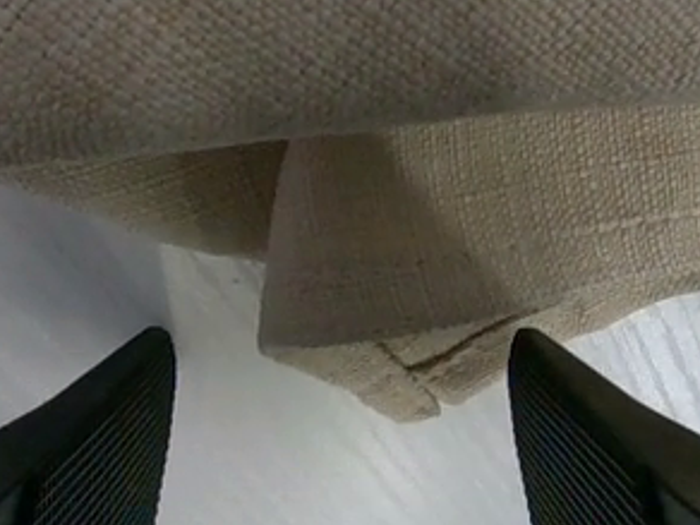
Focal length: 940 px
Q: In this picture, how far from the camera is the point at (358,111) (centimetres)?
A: It's roughly 8.0 centimetres from the lens.
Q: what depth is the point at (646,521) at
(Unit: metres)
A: 0.086 metres or so.
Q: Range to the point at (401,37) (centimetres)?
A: About 7.5 centimetres.
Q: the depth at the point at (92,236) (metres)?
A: It's about 0.140 metres away.
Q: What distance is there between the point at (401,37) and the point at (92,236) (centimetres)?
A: Around 7.8 centimetres.
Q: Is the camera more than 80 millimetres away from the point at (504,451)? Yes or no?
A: yes
